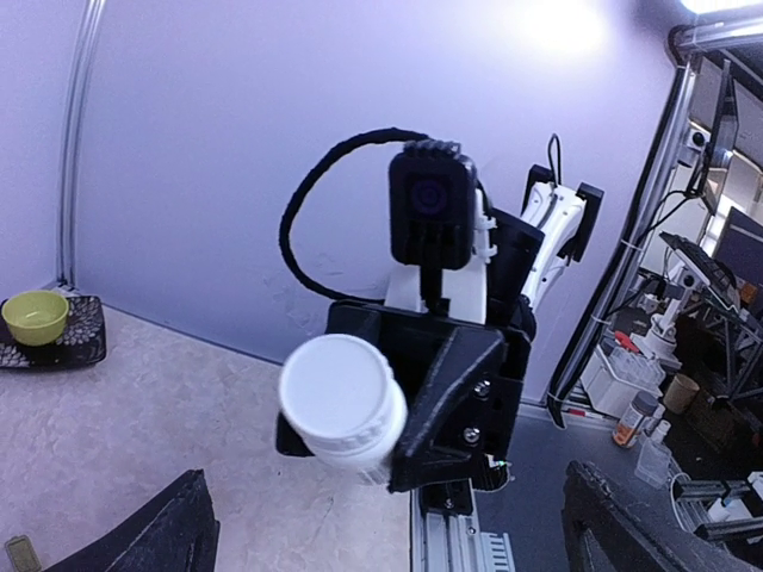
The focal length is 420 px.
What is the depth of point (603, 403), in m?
0.777
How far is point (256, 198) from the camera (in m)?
0.656
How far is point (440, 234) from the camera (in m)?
0.172
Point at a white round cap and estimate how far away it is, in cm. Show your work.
Position in the image: (337, 381)
Opposite edges: (311, 339), (364, 446)
Span in the image = √((364 − 311)² + (446 − 339)²) = 119 px
Physical span ≈ 3.1 cm
Distance = focal length × physical span / span in the image = 420 × 3.1 / 119 = 10.9 cm
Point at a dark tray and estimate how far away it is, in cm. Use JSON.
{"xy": [80, 346], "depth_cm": 52.4}
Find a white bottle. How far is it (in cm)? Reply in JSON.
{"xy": [652, 470], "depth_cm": 61.0}
